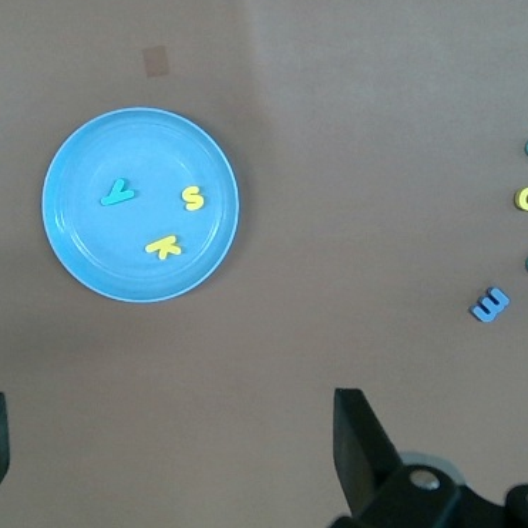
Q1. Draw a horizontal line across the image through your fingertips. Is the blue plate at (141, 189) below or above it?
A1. above

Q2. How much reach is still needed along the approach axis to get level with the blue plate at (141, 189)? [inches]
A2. 16.3

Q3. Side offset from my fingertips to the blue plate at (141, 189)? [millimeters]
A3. 59 to the left

